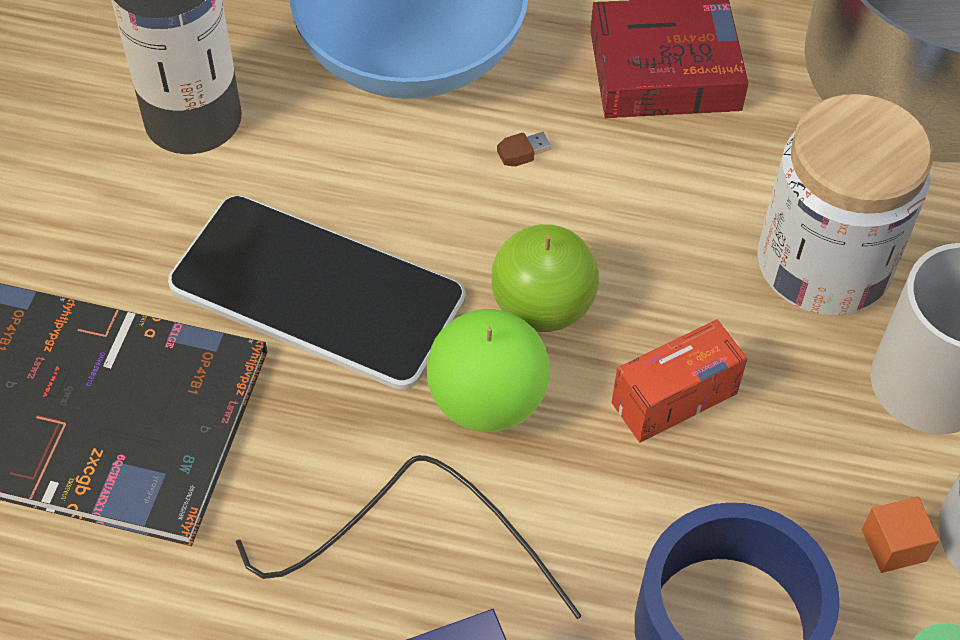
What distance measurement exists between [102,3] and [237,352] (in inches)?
11.71

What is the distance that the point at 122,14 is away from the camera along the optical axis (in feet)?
2.764

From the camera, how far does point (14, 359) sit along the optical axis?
2.737 ft

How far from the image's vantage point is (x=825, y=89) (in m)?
0.950

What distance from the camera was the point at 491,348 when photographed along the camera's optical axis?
0.784 m

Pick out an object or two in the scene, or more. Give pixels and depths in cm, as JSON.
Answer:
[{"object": "USB stick", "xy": [522, 148], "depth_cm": 92.2}, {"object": "box", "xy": [678, 380], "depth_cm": 80.0}]

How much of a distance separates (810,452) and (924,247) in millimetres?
160

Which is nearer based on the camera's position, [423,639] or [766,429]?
[423,639]

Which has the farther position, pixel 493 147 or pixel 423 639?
pixel 493 147

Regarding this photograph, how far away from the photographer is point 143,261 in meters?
0.885

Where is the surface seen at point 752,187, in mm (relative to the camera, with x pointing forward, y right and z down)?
(920, 163, -79)

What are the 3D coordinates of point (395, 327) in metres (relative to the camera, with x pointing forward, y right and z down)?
(0.852, -0.047, 0.004)

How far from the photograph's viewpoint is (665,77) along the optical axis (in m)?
0.933

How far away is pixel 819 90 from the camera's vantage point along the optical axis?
0.959m

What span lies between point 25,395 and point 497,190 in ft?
0.969

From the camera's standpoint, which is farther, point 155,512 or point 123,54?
point 123,54

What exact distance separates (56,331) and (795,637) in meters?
0.426

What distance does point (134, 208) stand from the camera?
0.906m
